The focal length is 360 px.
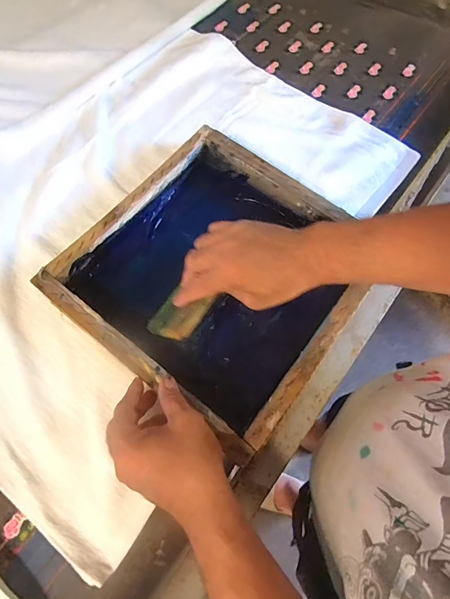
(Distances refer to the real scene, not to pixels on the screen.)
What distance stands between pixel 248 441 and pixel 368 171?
1.459ft

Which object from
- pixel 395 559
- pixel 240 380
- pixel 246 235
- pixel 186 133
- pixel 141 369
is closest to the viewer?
pixel 395 559

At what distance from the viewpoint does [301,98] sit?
624 millimetres

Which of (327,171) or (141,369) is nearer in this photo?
(141,369)

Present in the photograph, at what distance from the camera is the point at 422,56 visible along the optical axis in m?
0.683

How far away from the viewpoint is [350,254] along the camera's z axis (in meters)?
0.343

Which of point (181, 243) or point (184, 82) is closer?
point (181, 243)

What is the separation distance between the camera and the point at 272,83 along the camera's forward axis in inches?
24.69

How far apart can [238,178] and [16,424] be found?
0.437 metres

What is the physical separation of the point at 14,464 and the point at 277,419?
29.3 cm

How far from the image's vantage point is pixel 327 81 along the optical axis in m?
0.652

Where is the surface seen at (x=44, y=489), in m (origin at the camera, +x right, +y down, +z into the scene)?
(-0.194, 0.204, 0.392)

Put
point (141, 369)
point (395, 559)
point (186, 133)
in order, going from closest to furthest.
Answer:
point (395, 559) → point (141, 369) → point (186, 133)

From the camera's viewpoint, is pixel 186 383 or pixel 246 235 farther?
pixel 186 383

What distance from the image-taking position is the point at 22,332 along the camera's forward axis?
45.5 centimetres

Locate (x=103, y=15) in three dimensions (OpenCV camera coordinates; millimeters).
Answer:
(-252, -592, 719)

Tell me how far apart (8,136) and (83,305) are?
35.0 cm

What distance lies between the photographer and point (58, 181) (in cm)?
53.6

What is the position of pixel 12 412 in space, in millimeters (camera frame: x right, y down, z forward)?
(-248, 132, 420)

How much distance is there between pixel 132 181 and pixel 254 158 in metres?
0.189

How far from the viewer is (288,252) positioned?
35.4 centimetres

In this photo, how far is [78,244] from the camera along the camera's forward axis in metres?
0.452

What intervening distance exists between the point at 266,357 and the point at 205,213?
0.760 feet
